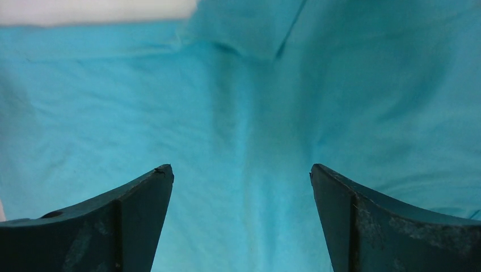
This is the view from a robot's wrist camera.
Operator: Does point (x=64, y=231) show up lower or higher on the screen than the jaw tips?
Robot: Lower.
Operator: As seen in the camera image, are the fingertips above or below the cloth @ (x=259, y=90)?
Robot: Below.
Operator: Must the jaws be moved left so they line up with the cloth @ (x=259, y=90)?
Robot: Nope.
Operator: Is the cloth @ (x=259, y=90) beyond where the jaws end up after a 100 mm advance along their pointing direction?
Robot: Nope.
